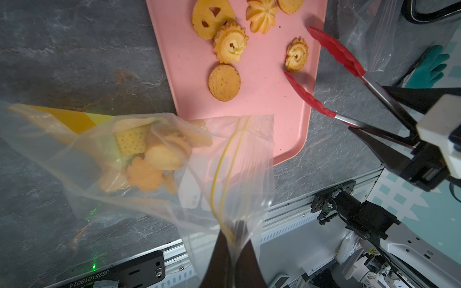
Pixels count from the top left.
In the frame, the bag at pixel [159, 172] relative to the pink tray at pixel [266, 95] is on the left.
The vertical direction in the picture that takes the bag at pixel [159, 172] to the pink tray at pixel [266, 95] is up.
